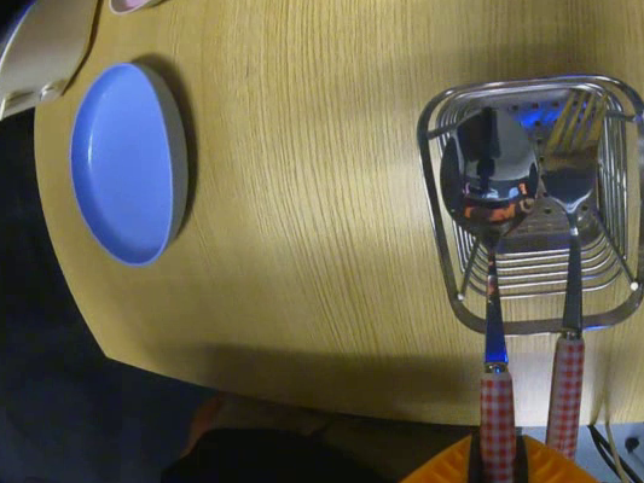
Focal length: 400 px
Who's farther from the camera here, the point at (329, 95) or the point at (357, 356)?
point at (357, 356)
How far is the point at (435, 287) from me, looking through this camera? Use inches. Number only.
10.0
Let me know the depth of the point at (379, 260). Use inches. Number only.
10.5
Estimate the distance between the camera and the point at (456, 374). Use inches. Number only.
11.0
